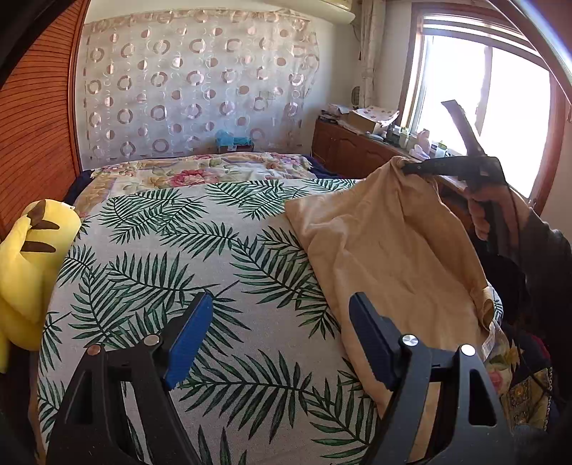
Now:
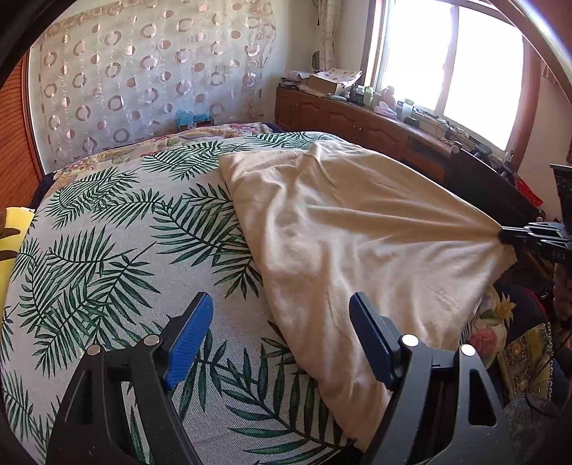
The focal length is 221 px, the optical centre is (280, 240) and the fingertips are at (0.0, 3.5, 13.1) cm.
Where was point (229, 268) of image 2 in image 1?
[310, 312]
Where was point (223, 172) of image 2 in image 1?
[291, 217]
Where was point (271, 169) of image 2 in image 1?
[337, 219]
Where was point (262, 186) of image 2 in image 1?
[333, 239]
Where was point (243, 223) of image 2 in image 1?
[318, 273]
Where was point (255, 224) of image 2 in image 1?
[328, 274]
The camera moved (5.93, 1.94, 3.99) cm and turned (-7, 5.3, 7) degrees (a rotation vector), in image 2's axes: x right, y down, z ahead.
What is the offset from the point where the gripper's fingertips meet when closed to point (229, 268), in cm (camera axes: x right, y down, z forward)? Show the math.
Match in image 1: (310, 312)
Lens distortion: small
Without the rotation = (310, 312) rotated by (7, -5.3, -7) degrees = (295, 280)
Parallax in x = 295 − 229 = 66 px
Pixels from centre = 295 − 280 = 15 px
Depth = (focal length × move right − pixels from centre × move ahead) / parallax = (221 × 5.93 − 15 × 3.99) / 66 = (1310.53 − 59.85) / 66 = 1250.68 / 66 = 18.9 cm
Right of the camera = (x − centre x) × depth / focal length = (229 − 280) × 18.9 / 221 = -4.4 cm
Down from the camera = (y − centre y) × depth / focal length = (268 − 240) × 18.9 / 221 = 2.4 cm
From the fingertips = (right, down, depth) − fingertips = (-4.4, 2.4, 18.9) − (0.0, 3.5, 13.1) = (-4.4, -1.1, 5.8) cm
Between the fingers? no
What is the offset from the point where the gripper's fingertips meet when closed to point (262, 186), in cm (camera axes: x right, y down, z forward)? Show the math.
Match in image 1: (333, 239)
Lens distortion: small
Without the rotation = (333, 239) rotated by (7, -5.3, -7) degrees = (310, 207)
Parallax in x = 310 − 262 = 48 px
Pixels from centre = 310 − 280 = 30 px
Depth = (focal length × move right − pixels from centre × move ahead) / parallax = (221 × 5.93 − 30 × 3.99) / 48 = (1310.53 − 119.7) / 48 = 1190.83 / 48 = 24.8 cm
Right of the camera ≈ -2.1 cm
Down from the camera ≈ -6.2 cm
From the fingertips = (right, down, depth) − fingertips = (-2.1, -6.2, 24.8) − (0.0, 3.5, 13.1) = (-2.1, -9.7, 11.7) cm
Between the fingers? no
